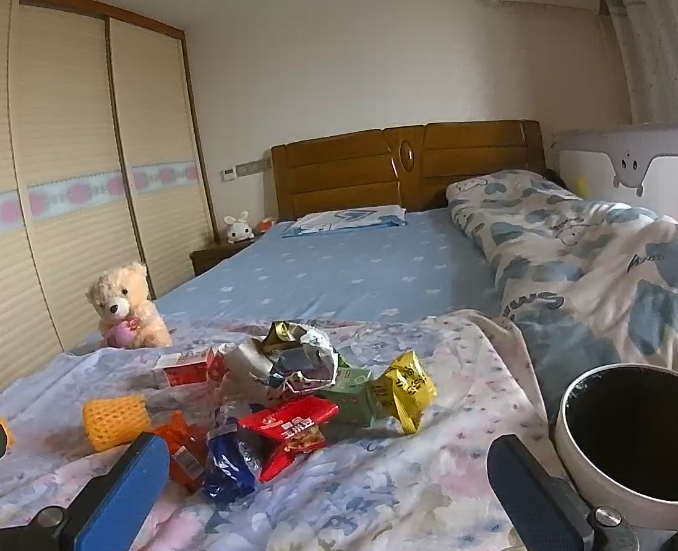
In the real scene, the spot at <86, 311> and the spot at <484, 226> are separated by 1.82 m, point to point.
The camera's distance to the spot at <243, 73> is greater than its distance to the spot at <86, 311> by 0.86 m.
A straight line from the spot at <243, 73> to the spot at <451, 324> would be 2.62 m long.
